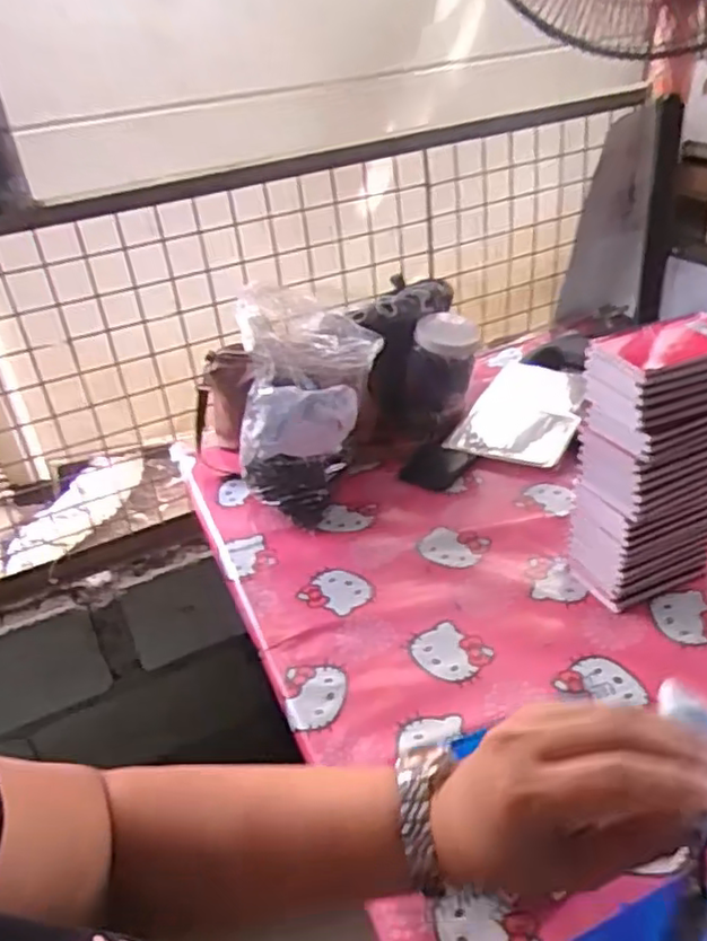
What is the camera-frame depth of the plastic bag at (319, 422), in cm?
96.5
